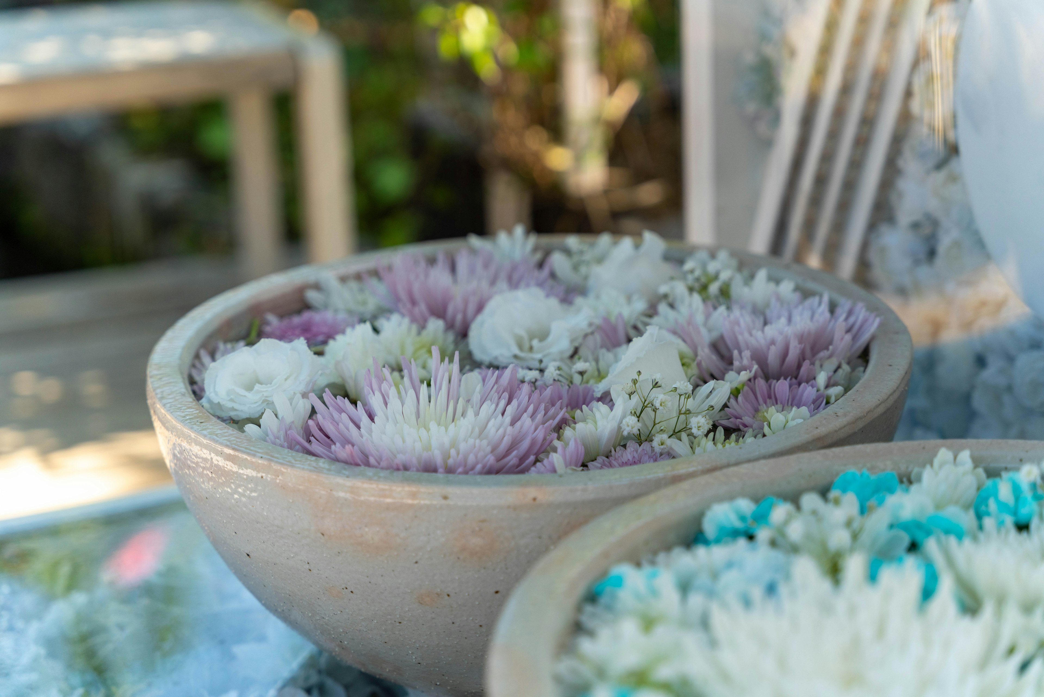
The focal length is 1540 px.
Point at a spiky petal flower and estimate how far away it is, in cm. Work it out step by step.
Position in the image: (437, 422)
Endpoints: (293, 437), (563, 416)
Span in pixels = √((563 − 293)² + (437 − 416)²) = 271 px
Actual span ≈ 12.0 cm
Distance = focal length × actual span / span in pixels = 1540 × 12.0 / 271 = 68.2 cm
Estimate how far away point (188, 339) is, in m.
0.811
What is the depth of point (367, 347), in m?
0.784
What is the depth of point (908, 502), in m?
0.611
